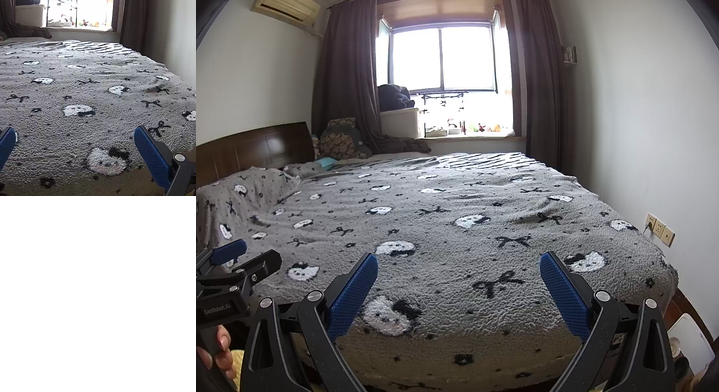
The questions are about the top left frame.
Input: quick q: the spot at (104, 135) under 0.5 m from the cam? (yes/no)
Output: yes
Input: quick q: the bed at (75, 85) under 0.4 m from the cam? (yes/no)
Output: no
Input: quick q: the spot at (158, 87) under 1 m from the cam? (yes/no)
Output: yes
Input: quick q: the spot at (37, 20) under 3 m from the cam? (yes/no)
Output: yes
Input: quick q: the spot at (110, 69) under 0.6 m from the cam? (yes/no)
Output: no
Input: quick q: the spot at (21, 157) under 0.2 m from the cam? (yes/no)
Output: no
